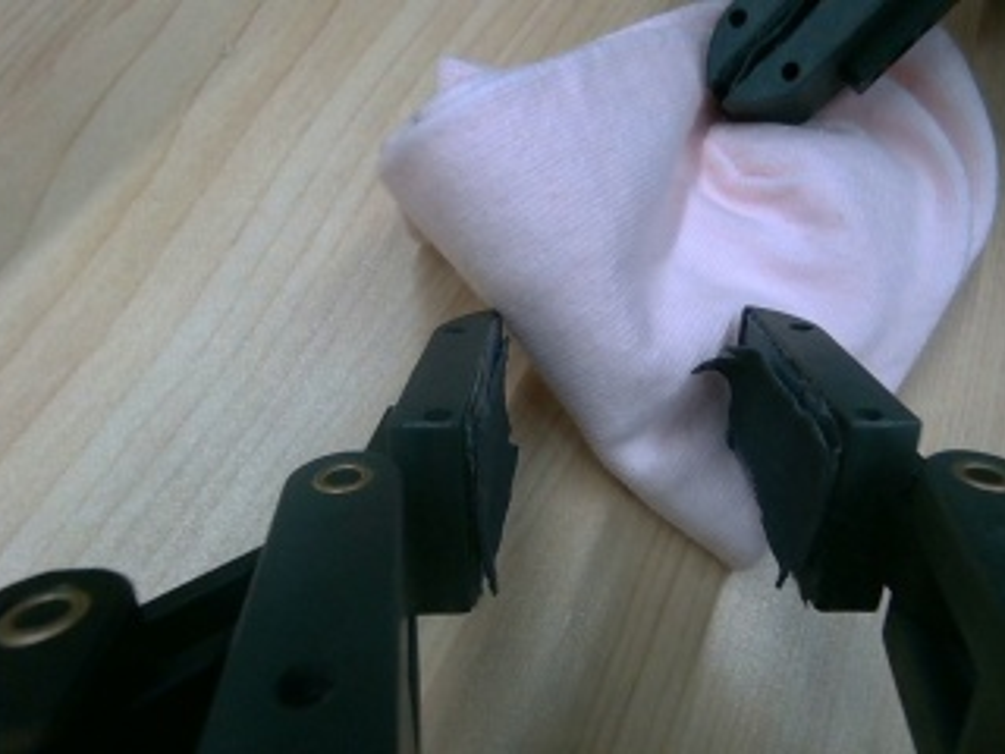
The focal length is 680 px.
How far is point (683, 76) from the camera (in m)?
0.109
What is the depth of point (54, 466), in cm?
10.0
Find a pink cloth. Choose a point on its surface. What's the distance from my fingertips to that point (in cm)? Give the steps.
Where the fingertips would meet: at (632, 389), depth ≈ 11.2 cm
Pink cloth: at (629, 215), depth ≈ 9.3 cm
Forward = object depth - fingertip depth = 9.3 - 11.2 = -1.9 cm
Right of the fingertips ≈ -0.2 cm
Down from the fingertips ≈ -2.4 cm
Straight-line distance = √(forward² + right² + down²) = √((-1.9)² + (-0.2)² + (-2.4)²) = 3.1 cm
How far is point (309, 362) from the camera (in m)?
0.113
